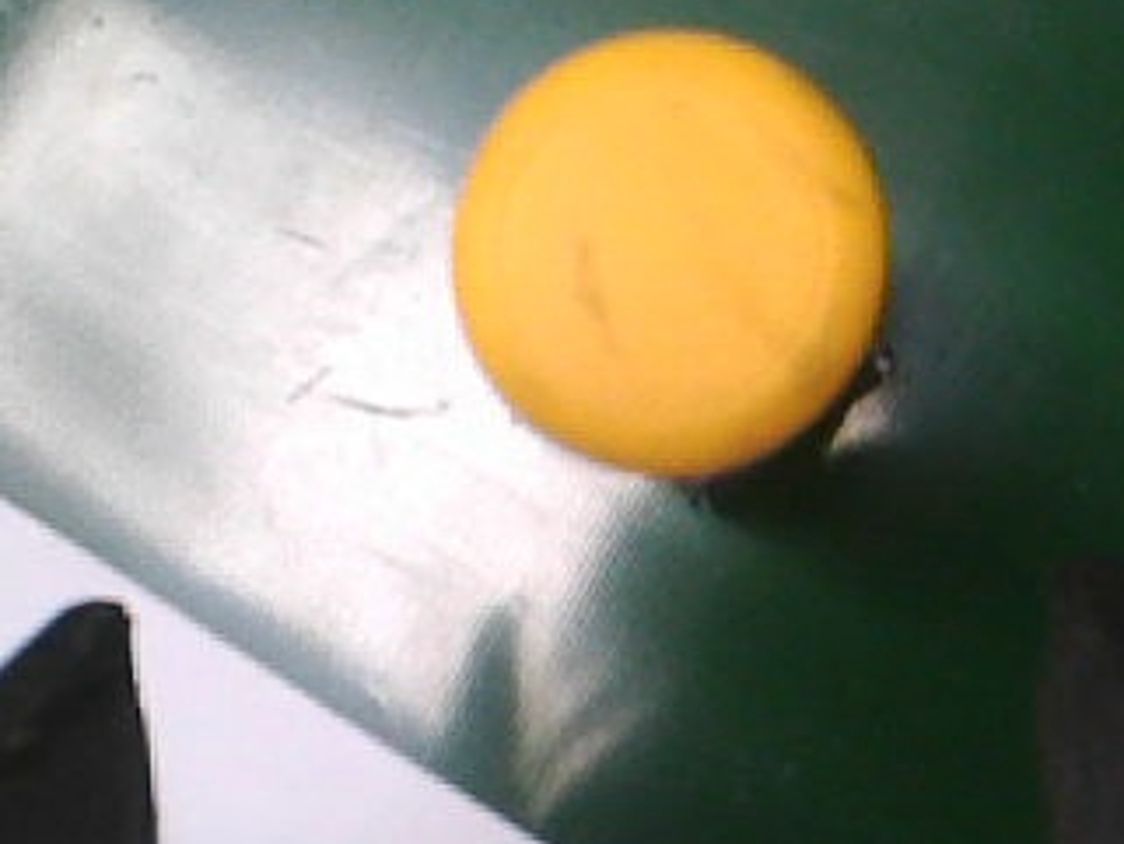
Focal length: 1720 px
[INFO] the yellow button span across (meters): 0.034
